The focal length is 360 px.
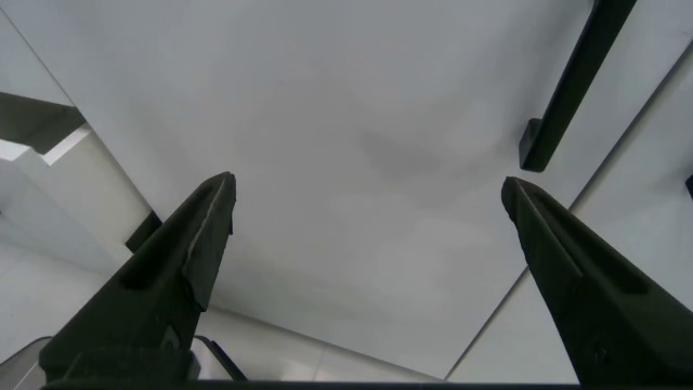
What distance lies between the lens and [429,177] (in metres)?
0.248

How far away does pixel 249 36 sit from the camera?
21.6 cm

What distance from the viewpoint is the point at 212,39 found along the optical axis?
0.226 meters

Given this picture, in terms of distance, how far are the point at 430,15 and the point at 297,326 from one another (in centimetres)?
52.6

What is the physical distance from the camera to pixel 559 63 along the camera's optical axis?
16.5 cm

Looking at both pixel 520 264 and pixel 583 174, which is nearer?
pixel 583 174

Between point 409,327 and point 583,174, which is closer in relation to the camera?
point 583,174

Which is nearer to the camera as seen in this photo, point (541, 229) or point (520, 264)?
point (541, 229)

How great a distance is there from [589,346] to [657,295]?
18 millimetres

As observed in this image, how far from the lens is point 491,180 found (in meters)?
0.230

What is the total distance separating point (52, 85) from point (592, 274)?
410 mm

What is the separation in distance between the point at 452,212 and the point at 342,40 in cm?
14.5

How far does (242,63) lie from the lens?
232 millimetres

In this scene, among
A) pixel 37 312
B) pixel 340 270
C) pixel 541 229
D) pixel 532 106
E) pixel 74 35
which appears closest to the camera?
pixel 541 229

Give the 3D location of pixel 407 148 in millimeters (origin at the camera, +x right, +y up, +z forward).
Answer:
(42, 31, 236)

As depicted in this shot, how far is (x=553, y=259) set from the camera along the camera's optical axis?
0.095m

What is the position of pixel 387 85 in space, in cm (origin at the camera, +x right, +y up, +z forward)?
(2.5, 6.4, 20.6)

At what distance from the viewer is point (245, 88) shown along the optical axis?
247 mm

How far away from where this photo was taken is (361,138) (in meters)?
0.245

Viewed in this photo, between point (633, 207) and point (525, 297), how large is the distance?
129 millimetres

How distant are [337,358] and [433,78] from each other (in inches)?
21.63

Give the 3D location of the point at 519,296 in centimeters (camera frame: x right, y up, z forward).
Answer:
(15.1, -8.7, 30.6)

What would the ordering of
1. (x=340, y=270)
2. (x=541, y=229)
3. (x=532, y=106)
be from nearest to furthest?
1. (x=541, y=229)
2. (x=532, y=106)
3. (x=340, y=270)
